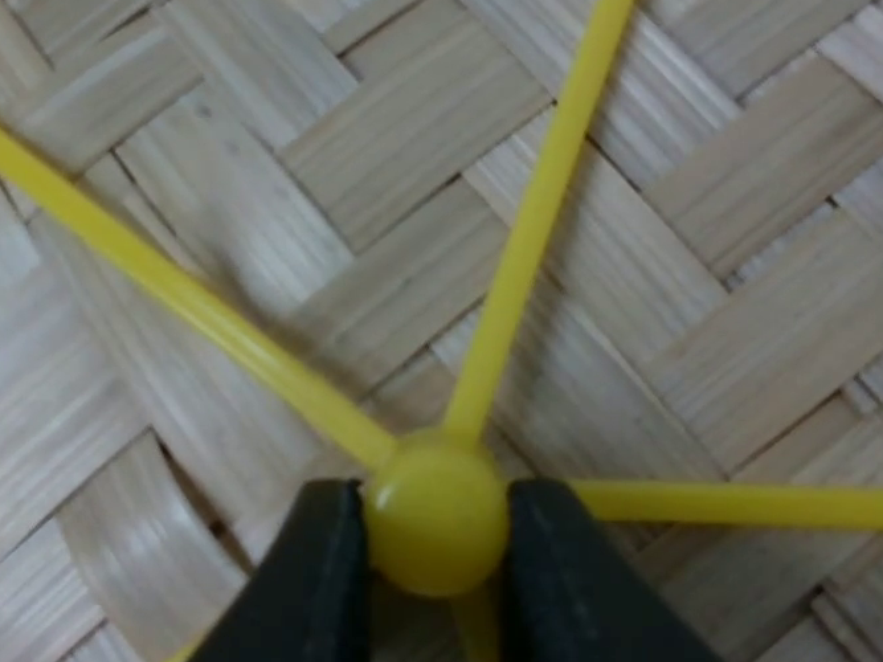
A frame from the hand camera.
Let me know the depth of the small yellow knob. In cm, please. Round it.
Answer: About 11 cm.
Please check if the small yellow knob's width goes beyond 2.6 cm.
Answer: no
